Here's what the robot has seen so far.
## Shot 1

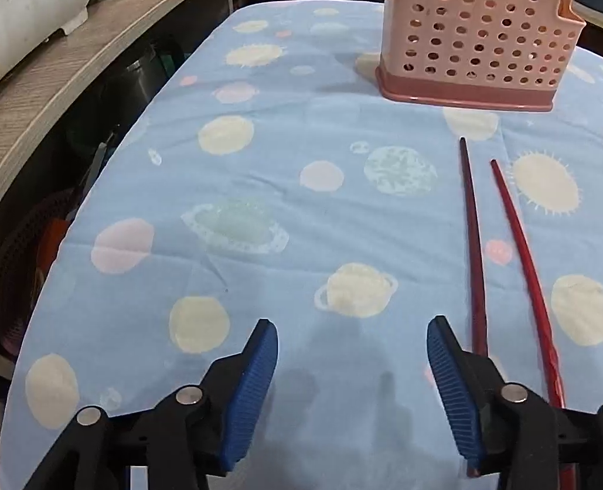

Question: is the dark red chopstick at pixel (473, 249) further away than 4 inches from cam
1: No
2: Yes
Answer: 2

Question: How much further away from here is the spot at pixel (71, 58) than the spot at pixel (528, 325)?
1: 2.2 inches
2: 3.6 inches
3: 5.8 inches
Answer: 2

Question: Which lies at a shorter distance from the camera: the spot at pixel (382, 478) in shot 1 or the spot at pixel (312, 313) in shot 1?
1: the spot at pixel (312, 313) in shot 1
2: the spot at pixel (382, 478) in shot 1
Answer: 2

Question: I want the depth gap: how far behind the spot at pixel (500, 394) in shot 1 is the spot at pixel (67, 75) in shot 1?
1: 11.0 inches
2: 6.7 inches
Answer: 2

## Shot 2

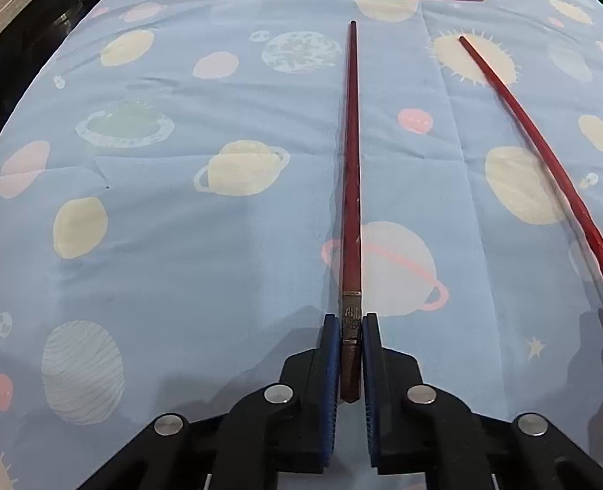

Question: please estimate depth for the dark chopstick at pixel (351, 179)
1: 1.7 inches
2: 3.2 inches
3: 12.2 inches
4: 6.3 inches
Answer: 4

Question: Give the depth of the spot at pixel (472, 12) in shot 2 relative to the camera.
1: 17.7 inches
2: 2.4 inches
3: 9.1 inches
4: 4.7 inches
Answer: 3

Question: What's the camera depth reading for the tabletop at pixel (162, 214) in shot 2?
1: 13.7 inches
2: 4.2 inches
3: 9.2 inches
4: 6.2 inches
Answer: 4

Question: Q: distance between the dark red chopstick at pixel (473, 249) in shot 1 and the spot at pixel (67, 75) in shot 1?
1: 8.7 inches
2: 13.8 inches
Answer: 2

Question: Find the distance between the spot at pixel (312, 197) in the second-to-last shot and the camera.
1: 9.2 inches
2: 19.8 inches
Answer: 1

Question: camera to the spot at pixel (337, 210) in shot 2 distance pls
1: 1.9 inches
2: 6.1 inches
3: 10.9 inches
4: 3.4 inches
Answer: 2

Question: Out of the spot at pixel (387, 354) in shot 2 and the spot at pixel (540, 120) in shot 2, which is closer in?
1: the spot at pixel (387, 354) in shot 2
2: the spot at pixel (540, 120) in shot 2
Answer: 1

